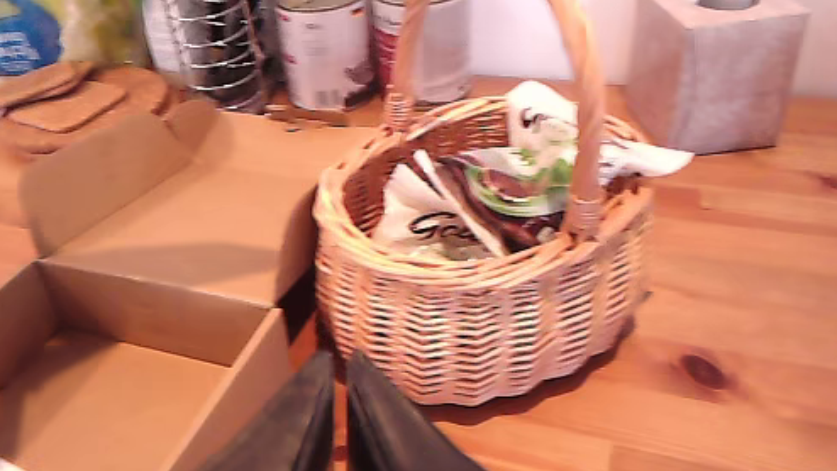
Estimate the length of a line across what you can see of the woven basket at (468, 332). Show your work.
Real span ≈ 18.9 cm
Edge pixels: (381, 127), (642, 252)
Apparent span = √((642 - 381)² + (252 - 127)²) = 289 px
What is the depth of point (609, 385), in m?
0.486
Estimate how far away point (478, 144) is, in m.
0.556
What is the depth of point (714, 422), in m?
0.455
